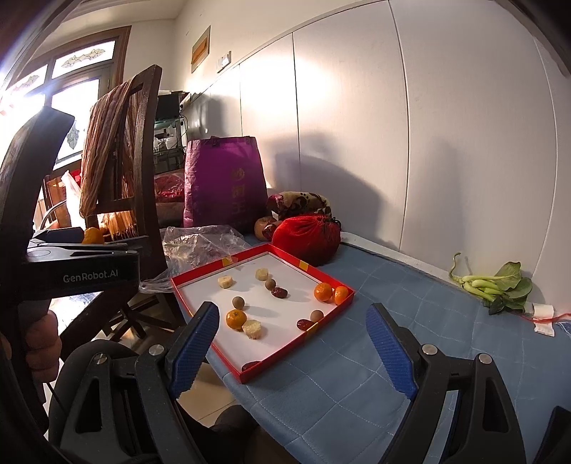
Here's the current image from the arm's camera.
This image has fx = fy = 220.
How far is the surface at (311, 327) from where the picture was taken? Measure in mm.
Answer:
313 mm or so.
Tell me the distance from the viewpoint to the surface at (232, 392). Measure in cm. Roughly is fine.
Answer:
Close to 24 cm.
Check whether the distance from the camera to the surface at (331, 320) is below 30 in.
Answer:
yes
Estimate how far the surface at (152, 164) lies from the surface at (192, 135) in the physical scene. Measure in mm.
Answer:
1410 mm or so.
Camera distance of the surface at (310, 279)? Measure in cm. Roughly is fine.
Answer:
About 46 cm from the camera.
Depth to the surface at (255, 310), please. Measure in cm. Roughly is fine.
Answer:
About 37 cm from the camera.
